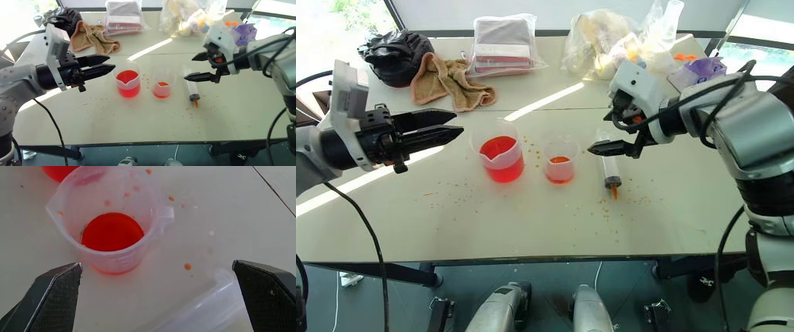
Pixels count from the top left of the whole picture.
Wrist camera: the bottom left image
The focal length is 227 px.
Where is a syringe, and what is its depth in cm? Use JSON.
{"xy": [188, 328], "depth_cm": 20.7}
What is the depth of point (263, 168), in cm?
28.9
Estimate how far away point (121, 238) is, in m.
0.222
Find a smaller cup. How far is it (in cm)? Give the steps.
Position in the image: (111, 231)
Endpoints: (80, 166), (142, 259)
Apparent size = √((142 − 80)² + (259 − 166)²) = 112 px
True size ≈ 10.2 cm
Distance from the camera = focal length × true size ÷ apparent size = 227 × 10.2 ÷ 112 = 20.7 cm
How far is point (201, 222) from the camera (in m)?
0.256
